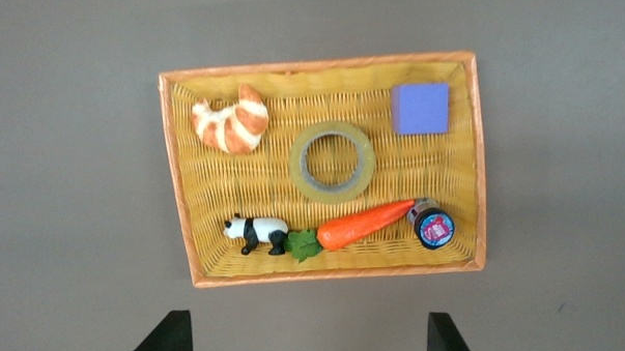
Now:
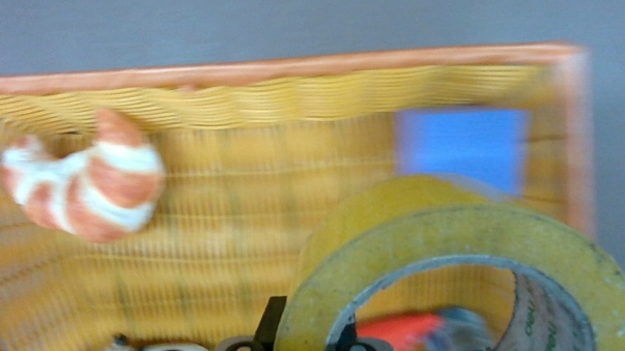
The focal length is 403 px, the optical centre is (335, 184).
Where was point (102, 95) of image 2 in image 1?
[246, 77]
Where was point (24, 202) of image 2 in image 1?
[201, 132]
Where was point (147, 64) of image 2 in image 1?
[259, 63]
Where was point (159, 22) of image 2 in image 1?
[266, 41]
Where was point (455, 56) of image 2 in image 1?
[416, 58]
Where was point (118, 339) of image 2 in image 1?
[236, 215]
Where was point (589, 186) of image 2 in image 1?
[498, 131]
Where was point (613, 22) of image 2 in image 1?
[505, 41]
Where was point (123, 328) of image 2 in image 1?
[237, 211]
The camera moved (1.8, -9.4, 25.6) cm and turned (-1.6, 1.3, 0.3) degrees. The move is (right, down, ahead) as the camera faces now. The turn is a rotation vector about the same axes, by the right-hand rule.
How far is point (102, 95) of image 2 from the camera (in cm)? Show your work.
Same point in image 1: (246, 77)
Lens distortion: small
With the camera's turn undone = (246, 77) rotated by (1.6, -1.3, -0.3) degrees = (235, 65)
Parallax in x = 235 - 102 = 133 px
Pixels from centre = 235 - 335 = -100 px
Depth = (focal length * move right - pixels from centre * move ahead) / parallax = (403 * 1.8 - (-100) * 25.6) / 133 = (725.4 - (-2560)) / 133 = 3285.4 / 133 = 24.7 cm
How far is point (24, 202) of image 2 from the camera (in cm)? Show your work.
Same point in image 1: (201, 132)
Lens distortion: small
With the camera's turn undone = (201, 132) rotated by (1.6, -1.3, -0.3) degrees = (190, 121)
Parallax in x = 190 - 24 = 166 px
Pixels from centre = 190 - 335 = -145 px
Depth = (focal length * move right - pixels from centre * move ahead) / parallax = (403 * 1.8 - (-145) * 25.6) / 166 = (725.4 - (-3712)) / 166 = 4437.4 / 166 = 26.7 cm
